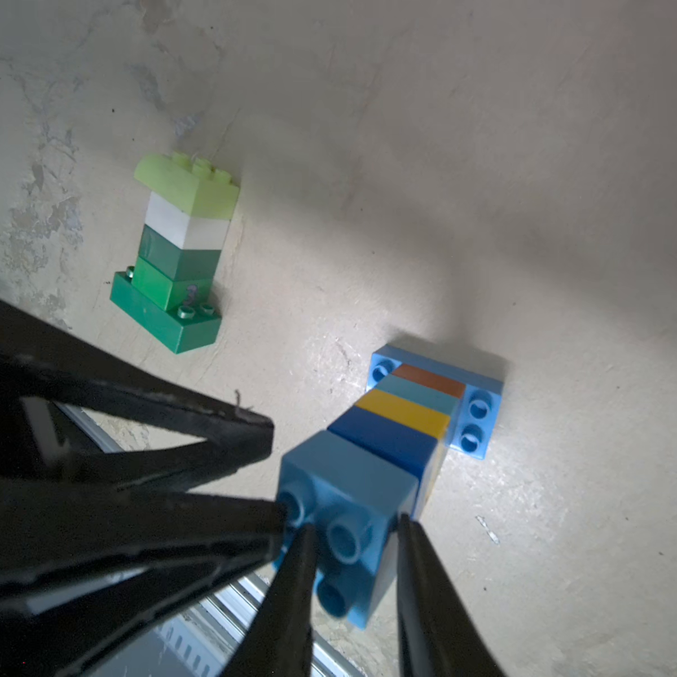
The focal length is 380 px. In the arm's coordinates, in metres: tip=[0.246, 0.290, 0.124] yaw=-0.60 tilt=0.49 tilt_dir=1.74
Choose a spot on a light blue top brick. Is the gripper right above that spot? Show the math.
Light blue top brick: at (351, 487)
Going straight down, the gripper lands at: (361, 552)
Gap right in the image ≈ 0.000 m
Gap up in the image ≈ 0.018 m
Image right, in the arm's axes = (cos(yaw), sin(yaw)) = (cos(-0.60), sin(-0.60)) = (0.825, -0.565)
Image up, in the arm's axes = (-sin(yaw), cos(yaw)) = (0.565, 0.825)
Move = gap right * image right + gap up * image up = 0.000 * (0.825, -0.565) + 0.018 * (0.565, 0.825) = (0.010, 0.015) m
New position = tip + move = (0.246, 0.290) + (0.010, 0.015) = (0.256, 0.305) m
Length of the move = sqrt(0.010^2 + 0.015^2) = 0.018 m
Lined up (within 0.02 m)? 0.018 < 0.02, so yes
